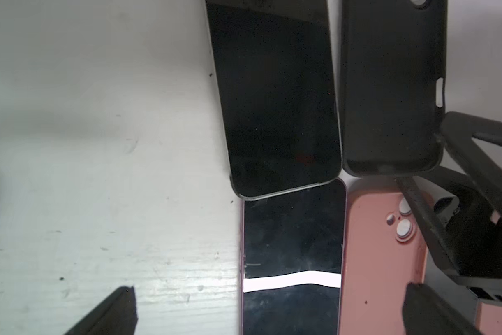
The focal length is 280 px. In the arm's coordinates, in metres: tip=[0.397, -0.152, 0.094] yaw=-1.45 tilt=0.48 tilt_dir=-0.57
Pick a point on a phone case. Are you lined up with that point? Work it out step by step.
Phone case: pixel (394, 31)
Going straight down, the gripper lands at: (230, 215)
Gap right in the image: about 0.113 m
Gap up in the image: about 0.112 m
Image right, in the arm's axes = (cos(yaw), sin(yaw)) = (cos(-1.45), sin(-1.45)) = (0.121, -0.993)
Image up, in the arm's axes = (-sin(yaw), cos(yaw)) = (0.993, 0.121)
Move = gap right * image right + gap up * image up = 0.113 * (0.121, -0.993) + 0.112 * (0.993, 0.121) = (0.125, -0.099) m
Target = tip + move = (0.397, -0.152) + (0.125, -0.099) = (0.522, -0.251) m
Length of the move = sqrt(0.125^2 + (-0.099)^2) = 0.159 m
Lined up (within 0.02 m)? 0.159 >= 0.02, so no
